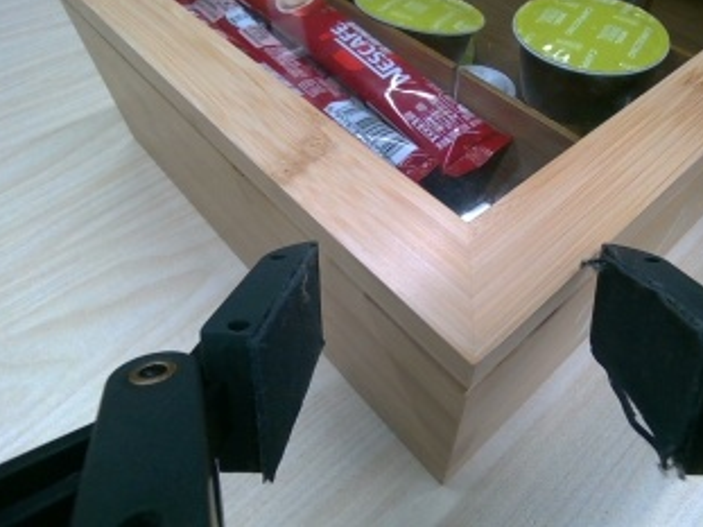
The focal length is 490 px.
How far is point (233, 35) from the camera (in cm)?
18.5
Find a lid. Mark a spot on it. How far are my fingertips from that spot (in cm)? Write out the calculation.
Where the fingertips would meet: at (462, 283), depth ≈ 11.2 cm
Lid: at (586, 32), depth ≈ 16.4 cm
Forward = object depth − fingertip depth = 16.4 − 11.2 = 5.2 cm
Right of the fingertips ≈ 4.7 cm
Down from the fingertips ≈ -8.1 cm
Total distance = √(forward² + right² + down²) = √(5.2² + 4.7² + (-8.1)²) = 10.7 cm
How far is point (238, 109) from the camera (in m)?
0.130
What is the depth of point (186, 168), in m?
0.190
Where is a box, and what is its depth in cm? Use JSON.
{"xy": [455, 295], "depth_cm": 9.6}
